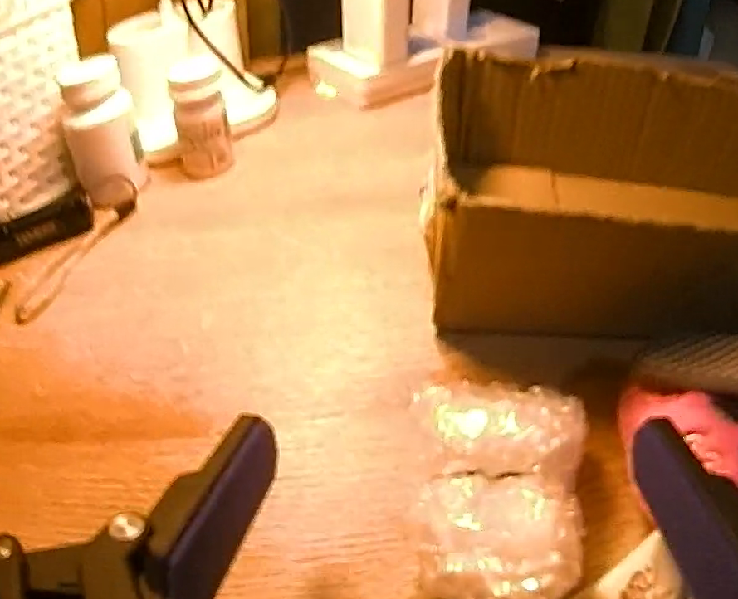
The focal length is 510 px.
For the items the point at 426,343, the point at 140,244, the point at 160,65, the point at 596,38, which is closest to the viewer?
the point at 426,343

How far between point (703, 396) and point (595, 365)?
0.052 metres

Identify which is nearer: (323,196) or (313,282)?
(313,282)

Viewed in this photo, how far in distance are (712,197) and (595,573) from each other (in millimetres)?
228

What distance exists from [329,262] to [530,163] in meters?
0.120

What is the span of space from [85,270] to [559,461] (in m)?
0.222

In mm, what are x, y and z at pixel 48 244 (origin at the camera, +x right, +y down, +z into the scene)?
(-175, -28, 235)

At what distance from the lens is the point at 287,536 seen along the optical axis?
14.1cm

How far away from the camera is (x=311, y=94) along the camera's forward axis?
343 millimetres

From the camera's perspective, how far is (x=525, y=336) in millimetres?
188

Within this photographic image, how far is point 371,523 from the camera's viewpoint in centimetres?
14.3

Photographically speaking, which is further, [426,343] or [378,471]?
[426,343]

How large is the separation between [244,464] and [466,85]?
0.200m

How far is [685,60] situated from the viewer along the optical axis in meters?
0.415

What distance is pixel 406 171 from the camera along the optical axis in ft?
0.879

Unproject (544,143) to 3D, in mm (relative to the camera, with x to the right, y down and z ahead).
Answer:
(89, -81, 242)

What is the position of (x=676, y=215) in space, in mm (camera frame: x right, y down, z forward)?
(161, -45, 231)

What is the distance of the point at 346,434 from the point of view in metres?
0.165

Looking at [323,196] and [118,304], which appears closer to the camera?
[118,304]

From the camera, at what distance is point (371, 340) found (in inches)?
7.54

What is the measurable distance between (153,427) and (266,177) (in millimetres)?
152

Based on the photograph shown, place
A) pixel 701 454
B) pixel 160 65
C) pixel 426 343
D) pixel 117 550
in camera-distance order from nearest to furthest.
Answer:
pixel 117 550, pixel 701 454, pixel 426 343, pixel 160 65

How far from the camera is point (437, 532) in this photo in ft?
0.364
